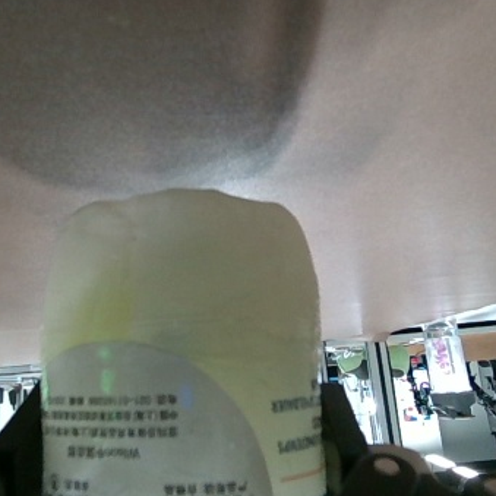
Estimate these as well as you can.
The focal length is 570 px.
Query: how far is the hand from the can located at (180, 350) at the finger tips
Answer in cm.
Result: ~6 cm
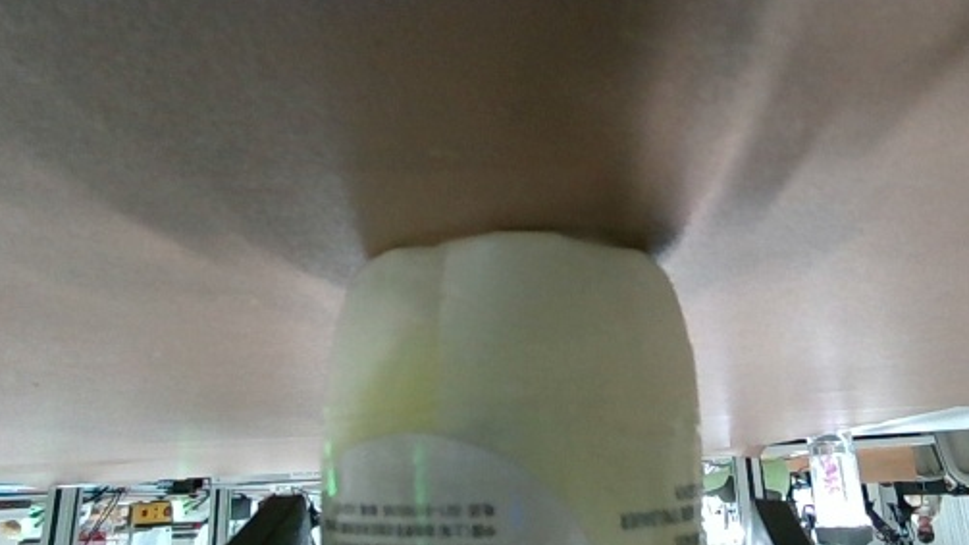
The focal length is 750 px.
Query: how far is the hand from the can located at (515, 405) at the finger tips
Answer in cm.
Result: ~7 cm
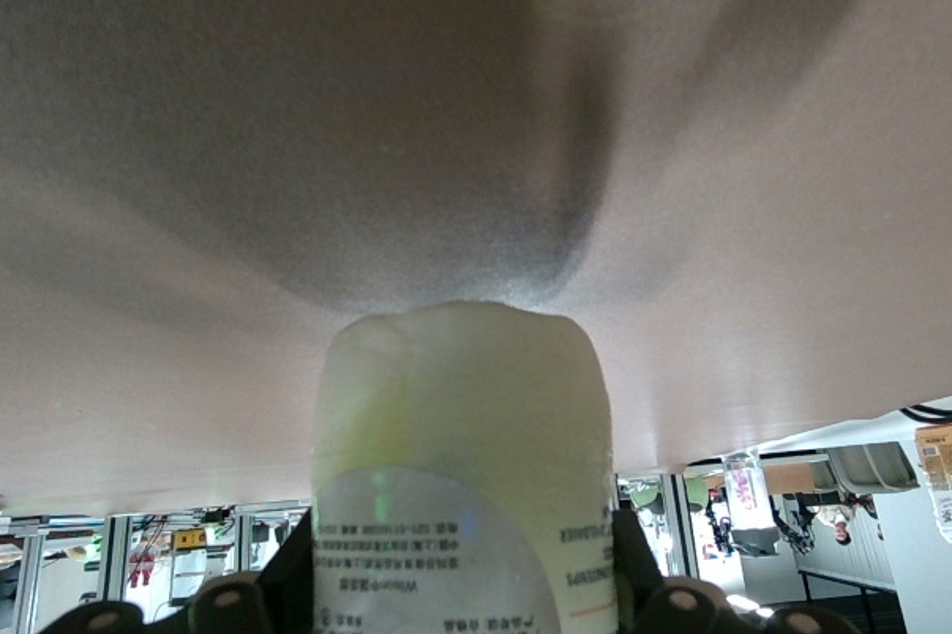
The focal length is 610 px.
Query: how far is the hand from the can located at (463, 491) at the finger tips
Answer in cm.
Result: ~6 cm
